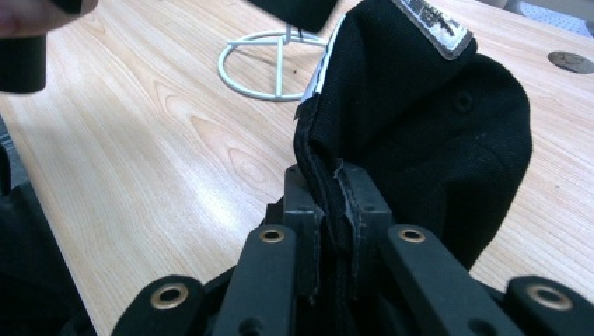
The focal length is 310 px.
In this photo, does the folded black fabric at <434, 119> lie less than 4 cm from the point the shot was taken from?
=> no
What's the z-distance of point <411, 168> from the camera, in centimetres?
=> 10.2 cm
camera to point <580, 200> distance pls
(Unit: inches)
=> 8.9 in
